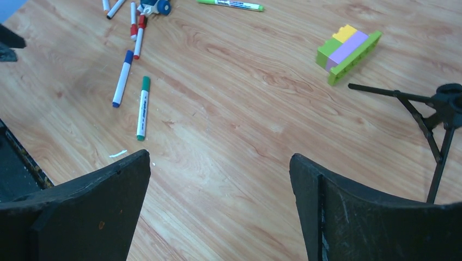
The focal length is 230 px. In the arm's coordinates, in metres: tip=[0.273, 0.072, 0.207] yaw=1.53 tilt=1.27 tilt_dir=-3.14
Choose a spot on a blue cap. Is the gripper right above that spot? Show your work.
Blue cap: at (129, 56)
Where the gripper would land: (248, 194)
Gap right in the picture: about -0.224 m
Gap up in the picture: about 0.267 m
Picture right, in the arm's axes = (cos(yaw), sin(yaw)) = (cos(1.53), sin(1.53)) = (0.041, 0.999)
Picture up, in the arm's axes = (-sin(yaw), cos(yaw)) = (-0.999, 0.041)
Move = gap right * picture right + gap up * picture up = -0.224 * (0.041, 0.999) + 0.267 * (-0.999, 0.041) = (-0.276, -0.213) m
Goal = tip + move = (0.273, 0.072) + (-0.276, -0.213) = (-0.003, -0.141) m
Distance to move = sqrt((-0.276)^2 + (-0.213)^2) = 0.349 m
Lined up (within 0.02 m)? 0.349 >= 0.02, so no
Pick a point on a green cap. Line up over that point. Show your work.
Green cap: at (146, 81)
Where the gripper would land: (248, 194)
Gap right in the picture: about -0.180 m
Gap up in the picture: about 0.206 m
Picture right, in the arm's axes = (cos(yaw), sin(yaw)) = (cos(1.53), sin(1.53)) = (0.041, 0.999)
Picture up, in the arm's axes = (-sin(yaw), cos(yaw)) = (-0.999, 0.041)
Move = gap right * picture right + gap up * picture up = -0.180 * (0.041, 0.999) + 0.206 * (-0.999, 0.041) = (-0.213, -0.171) m
Goal = tip + move = (0.273, 0.072) + (-0.213, -0.171) = (0.060, -0.099) m
Distance to move = sqrt((-0.213)^2 + (-0.171)^2) = 0.273 m
Lined up already (within 0.02 m)? 0.273 >= 0.02, so no
